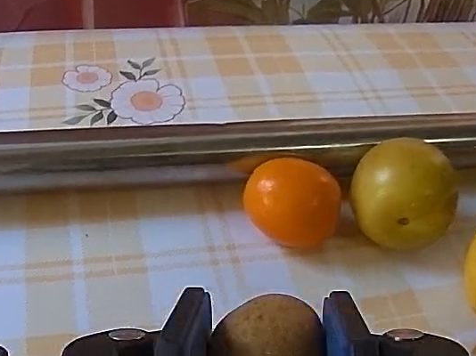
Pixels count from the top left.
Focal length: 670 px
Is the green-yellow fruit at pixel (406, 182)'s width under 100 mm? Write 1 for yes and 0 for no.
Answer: 1
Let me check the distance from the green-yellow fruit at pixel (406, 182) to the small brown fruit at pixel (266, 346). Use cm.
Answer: The distance is about 14.6 cm.
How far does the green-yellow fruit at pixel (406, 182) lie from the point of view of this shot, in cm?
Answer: About 26.3 cm from the camera.
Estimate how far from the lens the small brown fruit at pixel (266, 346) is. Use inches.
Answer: Its depth is about 5.1 in.
